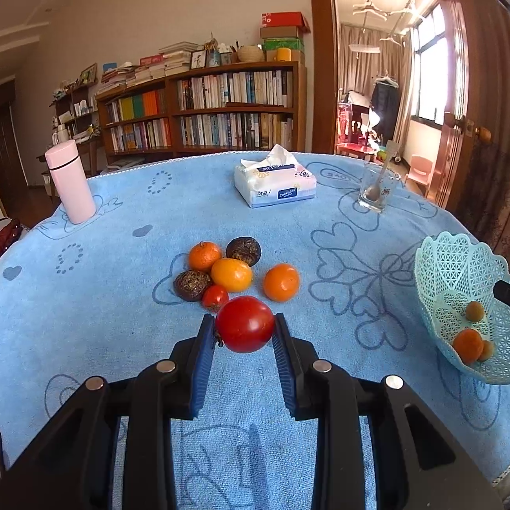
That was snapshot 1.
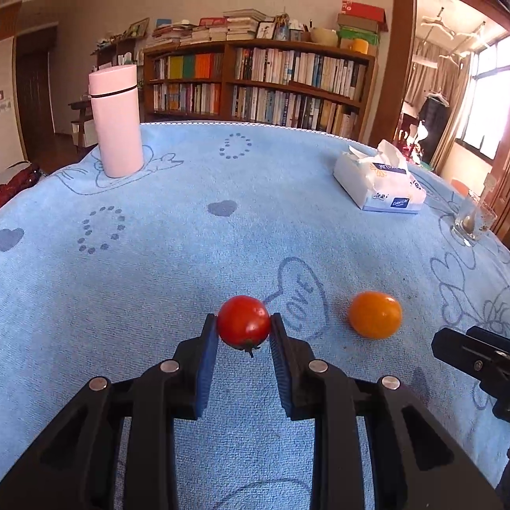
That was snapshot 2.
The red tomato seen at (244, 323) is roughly 0.03 m across.
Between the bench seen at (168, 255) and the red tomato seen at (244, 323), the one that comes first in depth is the red tomato.
